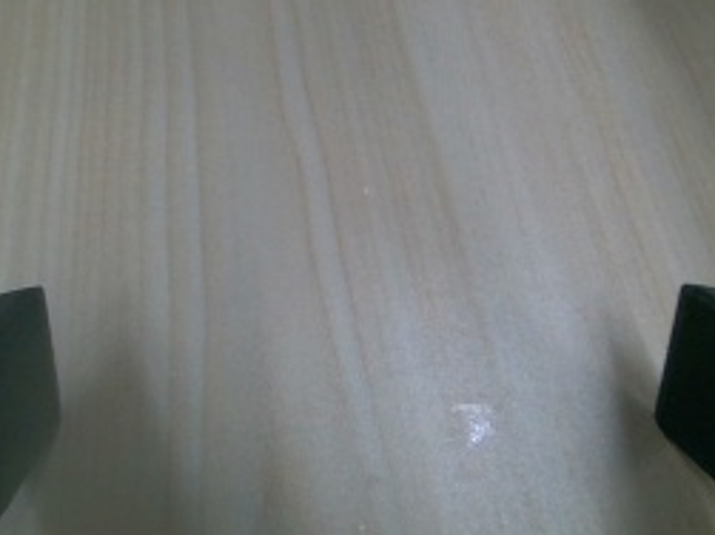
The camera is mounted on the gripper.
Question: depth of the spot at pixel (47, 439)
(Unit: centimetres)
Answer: approx. 8.5 centimeters

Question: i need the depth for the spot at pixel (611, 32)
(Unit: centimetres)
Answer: approx. 14.0 centimeters

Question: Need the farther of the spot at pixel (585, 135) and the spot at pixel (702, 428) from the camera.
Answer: the spot at pixel (585, 135)

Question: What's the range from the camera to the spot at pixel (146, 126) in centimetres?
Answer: approx. 11.9 centimeters

